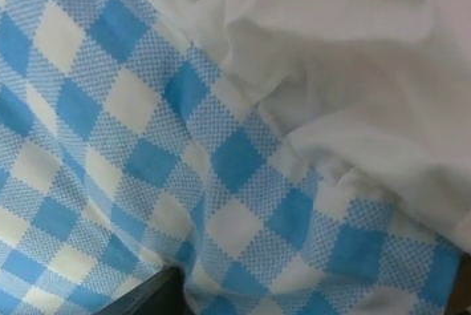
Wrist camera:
**Vertically in the image, from the white fabric @ (454, 53) to the gingham @ (68, 153): up or down?
A) down
B) up**
A

**Which direction should the gripper move sideways to line up with the white fabric @ (454, 53)?
A) right
B) left**
A

**If a person carried the white fabric @ (454, 53) to the gingham @ (68, 153), would they be moving it farther from the camera or closer to the camera?
A) farther
B) closer**
A

**Going by the photo, to move the gingham @ (68, 153) to where the white fabric @ (454, 53) is, would you go right or left?
A) left
B) right**
B

